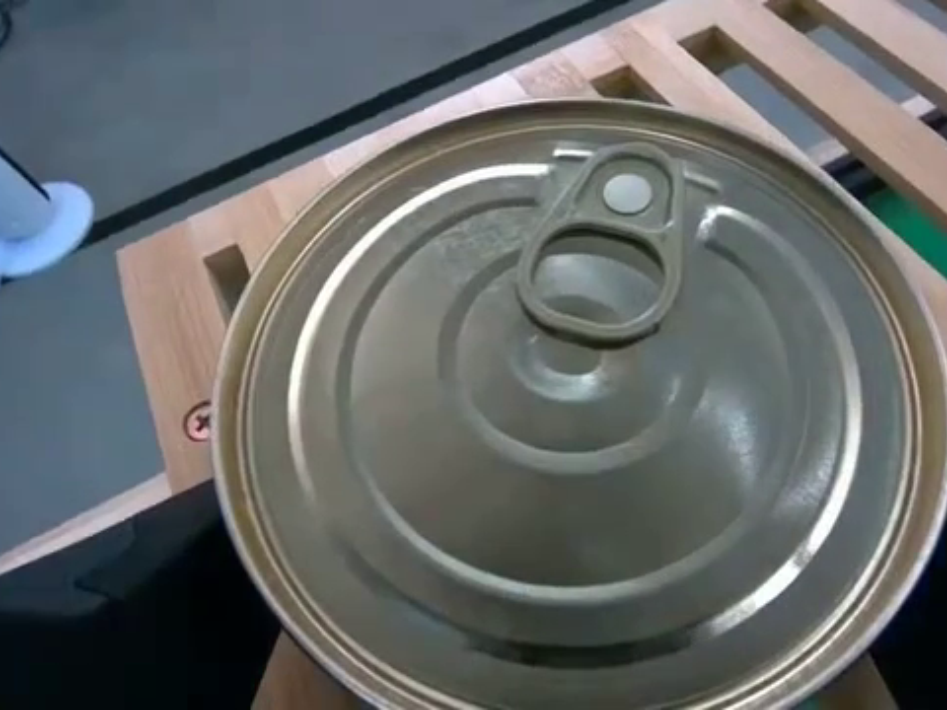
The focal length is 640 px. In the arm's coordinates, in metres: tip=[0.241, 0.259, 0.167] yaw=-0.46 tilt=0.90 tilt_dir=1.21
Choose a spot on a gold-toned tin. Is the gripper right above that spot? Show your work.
Gold-toned tin: at (582, 397)
Spot straight below the gripper: (567, 472)
Offset right in the image ≈ 0.004 m
Offset up in the image ≈ -0.003 m
Image right, in the arm's axes = (cos(yaw), sin(yaw)) = (cos(-0.46), sin(-0.46)) = (0.896, -0.444)
Image up, in the arm's axes = (-sin(yaw), cos(yaw)) = (0.444, 0.896)
Move = offset right × image right + offset up × image up = 0.004 × (0.896, -0.444) + (-0.003) × (0.444, 0.896) = (0.002, -0.004) m
Target = tip + move = (0.241, 0.259) + (0.002, -0.004) = (0.243, 0.255) m
Length of the move = √(0.002² + (-0.004)²) = 0.004 m
Lined up (within 0.02 m)? 0.004 < 0.02, so yes
